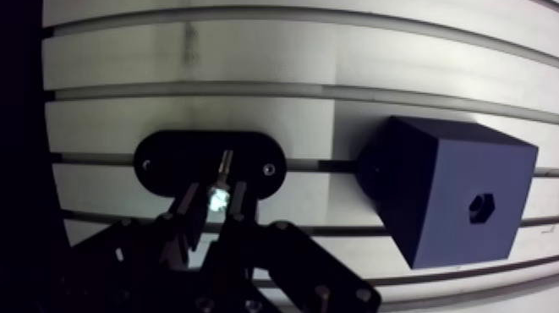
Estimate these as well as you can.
How far does the camera sit from the blue block at pixel (435,191)?
Options: 14.9 cm | 8.1 cm
=> 14.9 cm
What's the distance to pixel (93,219) from the camera position?
Options: 23.4 cm | 36.0 cm
=> 23.4 cm
What is the distance between the blue block at pixel (435,191) and pixel (271,56), measured point to point?
Options: 3.9 cm | 7.0 cm | 12.6 cm
=> 12.6 cm
i need the depth for pixel (430,109)
Options: 36.6 cm | 20.8 cm
=> 20.8 cm
